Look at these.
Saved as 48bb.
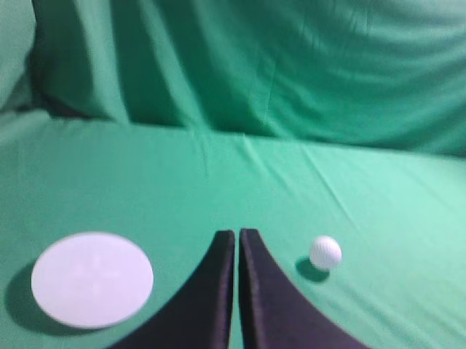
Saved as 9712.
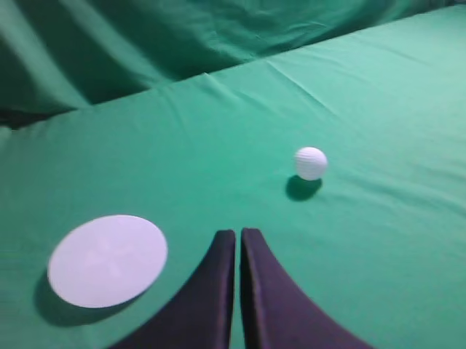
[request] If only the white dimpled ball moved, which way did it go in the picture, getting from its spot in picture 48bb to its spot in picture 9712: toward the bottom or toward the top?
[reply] toward the top
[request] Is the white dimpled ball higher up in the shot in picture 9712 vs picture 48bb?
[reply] yes
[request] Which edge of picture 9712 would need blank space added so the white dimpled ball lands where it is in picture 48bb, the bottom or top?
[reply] top
